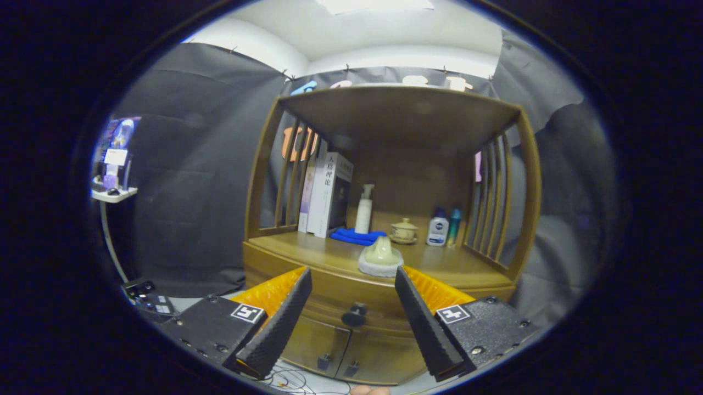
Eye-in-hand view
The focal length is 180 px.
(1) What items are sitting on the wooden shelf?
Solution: Books, a white pump bottle, a blue cloth, a small lidded pot, two other bottles, and a pale domed object on a white base.
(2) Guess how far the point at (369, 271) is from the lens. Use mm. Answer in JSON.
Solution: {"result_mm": 244}
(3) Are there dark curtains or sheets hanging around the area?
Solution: Yes, dark grey sheets hang around the area.
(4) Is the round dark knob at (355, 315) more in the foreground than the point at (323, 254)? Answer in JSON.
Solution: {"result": true}
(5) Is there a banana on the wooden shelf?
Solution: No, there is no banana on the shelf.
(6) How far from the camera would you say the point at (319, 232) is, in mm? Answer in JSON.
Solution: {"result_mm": 468}
